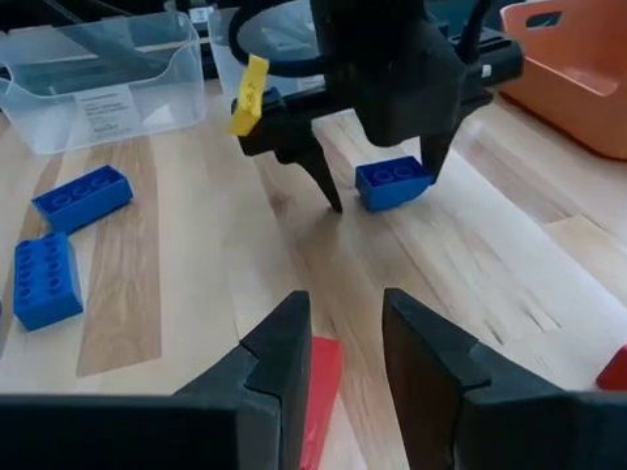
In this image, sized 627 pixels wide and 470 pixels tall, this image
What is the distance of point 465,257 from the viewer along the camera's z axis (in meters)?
0.28

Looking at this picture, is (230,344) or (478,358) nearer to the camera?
(478,358)

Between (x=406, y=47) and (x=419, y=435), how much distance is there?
18.6 cm

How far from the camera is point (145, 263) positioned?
0.29 meters

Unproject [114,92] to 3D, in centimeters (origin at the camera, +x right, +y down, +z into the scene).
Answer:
(-18.6, -13.3, 39.2)

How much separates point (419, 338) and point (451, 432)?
0.056ft

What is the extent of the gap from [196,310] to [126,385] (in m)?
0.06

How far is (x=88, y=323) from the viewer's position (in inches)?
9.96

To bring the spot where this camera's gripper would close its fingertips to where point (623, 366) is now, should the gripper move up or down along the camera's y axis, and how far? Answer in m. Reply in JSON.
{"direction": "down", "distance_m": 0.040}

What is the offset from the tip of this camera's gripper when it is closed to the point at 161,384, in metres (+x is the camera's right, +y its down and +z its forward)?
(-0.088, 0.059, 0.111)

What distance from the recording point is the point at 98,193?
31.7 centimetres

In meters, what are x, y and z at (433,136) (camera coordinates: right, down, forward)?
(0.086, -0.071, 0.310)

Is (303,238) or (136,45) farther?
(136,45)

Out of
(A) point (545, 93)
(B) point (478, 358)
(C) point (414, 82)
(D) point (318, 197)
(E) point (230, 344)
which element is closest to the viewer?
(B) point (478, 358)

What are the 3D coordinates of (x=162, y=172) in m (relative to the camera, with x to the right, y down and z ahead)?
(-0.134, -0.055, 0.376)

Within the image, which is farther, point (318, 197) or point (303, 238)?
point (318, 197)

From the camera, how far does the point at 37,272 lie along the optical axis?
25.6cm

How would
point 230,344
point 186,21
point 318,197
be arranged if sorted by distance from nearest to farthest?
1. point 230,344
2. point 318,197
3. point 186,21

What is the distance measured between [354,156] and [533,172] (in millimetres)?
148

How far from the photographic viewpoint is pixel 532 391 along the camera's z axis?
0.06m

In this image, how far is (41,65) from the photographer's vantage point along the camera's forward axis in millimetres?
474

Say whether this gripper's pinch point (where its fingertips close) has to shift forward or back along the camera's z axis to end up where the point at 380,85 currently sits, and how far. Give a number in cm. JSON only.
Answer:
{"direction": "forward", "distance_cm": 10.2}

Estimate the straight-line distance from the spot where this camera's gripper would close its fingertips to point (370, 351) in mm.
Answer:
132

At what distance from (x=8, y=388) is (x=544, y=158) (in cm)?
41.7

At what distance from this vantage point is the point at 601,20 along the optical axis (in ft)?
1.51

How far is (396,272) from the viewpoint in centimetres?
27.6

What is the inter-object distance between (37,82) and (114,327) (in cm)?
37.1
